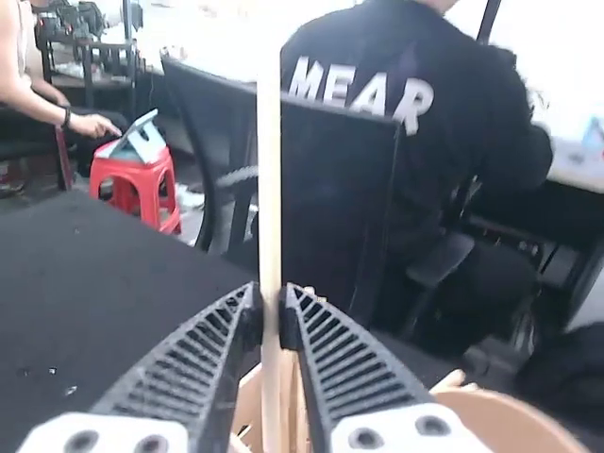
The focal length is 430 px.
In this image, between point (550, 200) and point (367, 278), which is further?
point (550, 200)

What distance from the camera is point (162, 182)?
1.446 m

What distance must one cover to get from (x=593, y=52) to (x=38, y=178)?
6.077ft

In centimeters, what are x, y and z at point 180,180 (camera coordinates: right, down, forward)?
(-48.0, -16.7, 177.5)

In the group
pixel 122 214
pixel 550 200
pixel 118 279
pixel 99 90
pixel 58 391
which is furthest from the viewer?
pixel 99 90

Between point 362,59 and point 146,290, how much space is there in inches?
17.71

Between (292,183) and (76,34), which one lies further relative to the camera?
(76,34)

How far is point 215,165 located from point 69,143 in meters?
0.922

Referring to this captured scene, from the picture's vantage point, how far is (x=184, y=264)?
0.514m

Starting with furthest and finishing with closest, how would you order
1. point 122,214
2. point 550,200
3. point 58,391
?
1. point 550,200
2. point 122,214
3. point 58,391

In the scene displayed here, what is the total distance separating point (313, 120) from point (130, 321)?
1.124 ft

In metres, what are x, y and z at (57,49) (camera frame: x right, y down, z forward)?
(-0.944, -0.675, 1.694)

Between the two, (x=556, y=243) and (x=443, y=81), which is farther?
(x=556, y=243)

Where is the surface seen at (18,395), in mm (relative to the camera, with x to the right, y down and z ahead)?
(-223, 140, 343)

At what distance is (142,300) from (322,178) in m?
0.304

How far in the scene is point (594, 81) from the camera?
1234mm

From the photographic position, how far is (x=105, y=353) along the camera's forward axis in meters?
0.389

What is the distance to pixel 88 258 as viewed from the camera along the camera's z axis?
50.8 cm

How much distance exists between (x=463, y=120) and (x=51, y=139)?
132.1 cm

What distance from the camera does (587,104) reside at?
1261 millimetres

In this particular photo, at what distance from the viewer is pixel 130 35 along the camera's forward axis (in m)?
1.820

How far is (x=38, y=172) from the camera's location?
61.61 inches

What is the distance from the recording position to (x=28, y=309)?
427 millimetres
